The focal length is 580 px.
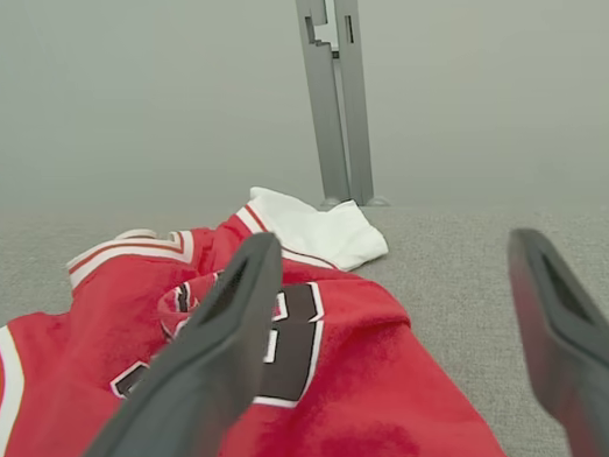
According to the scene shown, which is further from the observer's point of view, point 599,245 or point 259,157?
point 259,157

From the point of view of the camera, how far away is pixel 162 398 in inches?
2.98

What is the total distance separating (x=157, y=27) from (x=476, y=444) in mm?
739

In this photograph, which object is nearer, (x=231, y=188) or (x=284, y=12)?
(x=284, y=12)

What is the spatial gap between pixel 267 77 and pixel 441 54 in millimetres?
243

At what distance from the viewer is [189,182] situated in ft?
3.011

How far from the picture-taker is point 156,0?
0.789 m

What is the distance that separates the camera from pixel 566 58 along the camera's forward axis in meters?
0.677

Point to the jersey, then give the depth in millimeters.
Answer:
(327, 437), 235 millimeters

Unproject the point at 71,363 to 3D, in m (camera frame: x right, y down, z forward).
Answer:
(-0.114, 0.066, 0.300)

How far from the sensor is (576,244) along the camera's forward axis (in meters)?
0.416

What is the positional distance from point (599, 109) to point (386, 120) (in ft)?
0.919

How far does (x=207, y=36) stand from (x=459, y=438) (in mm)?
695

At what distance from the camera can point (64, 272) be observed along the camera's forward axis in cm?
47.5

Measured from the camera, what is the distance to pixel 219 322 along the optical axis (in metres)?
0.087

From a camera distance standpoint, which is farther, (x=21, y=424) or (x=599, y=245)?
(x=599, y=245)

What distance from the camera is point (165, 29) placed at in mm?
806

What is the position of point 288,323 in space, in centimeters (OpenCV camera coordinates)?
(-0.7, 4.2, 26.0)
